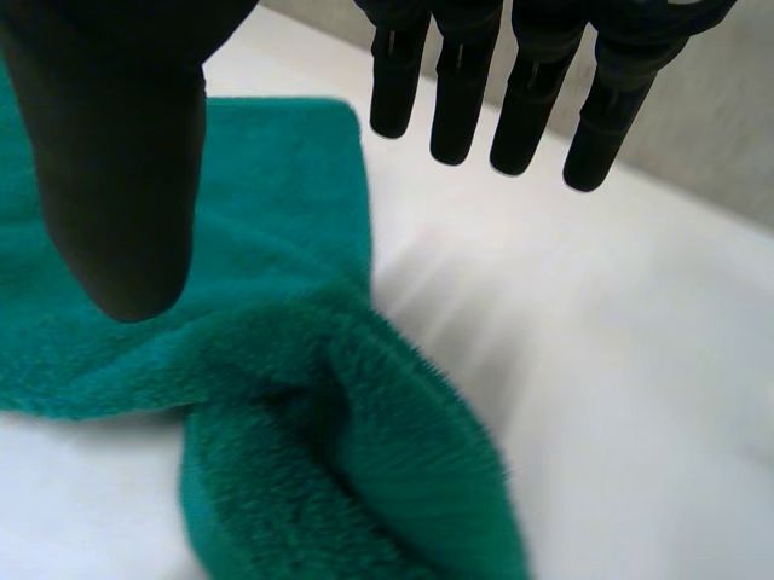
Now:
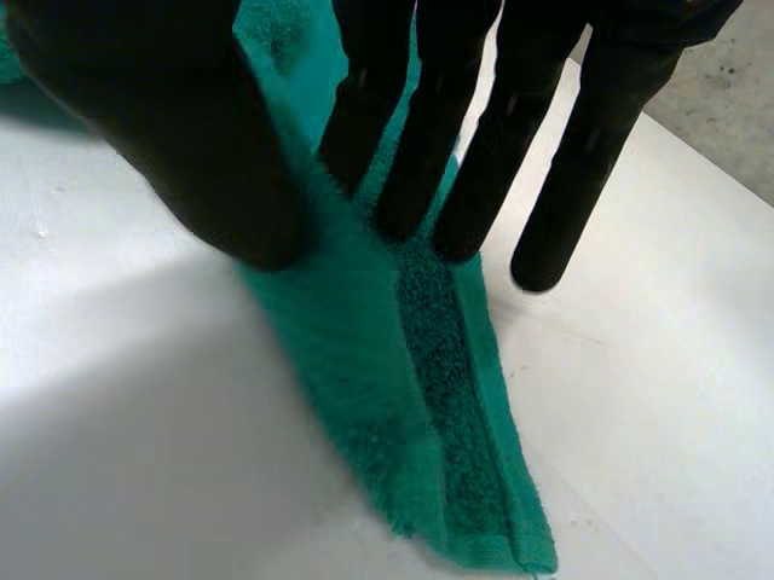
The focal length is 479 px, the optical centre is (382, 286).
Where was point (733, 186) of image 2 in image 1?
[617, 176]
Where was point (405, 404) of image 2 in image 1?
out of view
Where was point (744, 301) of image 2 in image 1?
[623, 314]
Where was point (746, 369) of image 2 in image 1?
[624, 393]
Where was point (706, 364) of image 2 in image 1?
[583, 405]
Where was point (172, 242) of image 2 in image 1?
[26, 487]
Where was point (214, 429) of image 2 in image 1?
out of view
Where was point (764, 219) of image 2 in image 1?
[648, 204]
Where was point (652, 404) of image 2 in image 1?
[527, 474]
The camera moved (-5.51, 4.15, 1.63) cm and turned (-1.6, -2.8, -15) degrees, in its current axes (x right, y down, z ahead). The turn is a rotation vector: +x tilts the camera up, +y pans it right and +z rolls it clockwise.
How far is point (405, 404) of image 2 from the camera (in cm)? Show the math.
Match in image 1: out of view, so can't triangulate
Depth ≈ 12.2 cm
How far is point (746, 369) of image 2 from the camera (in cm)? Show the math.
Match in image 1: (624, 393)
Lens distortion: small
Without the rotation = (624, 393) rotated by (1.6, 2.8, 15) degrees = (617, 445)
Disparity in x = 617 − 746 = -129 px
Pixels from centre = 617 − 382 = 235 px
Depth = (focal length × move right − pixels from centre × move ahead) ÷ disparity = (479 × (-5.51) − 235 × 1.63) ÷ (-129) = (-2639.29 − 383.05) ÷ (-129) = -3022.34 ÷ (-129) = 23.4 cm
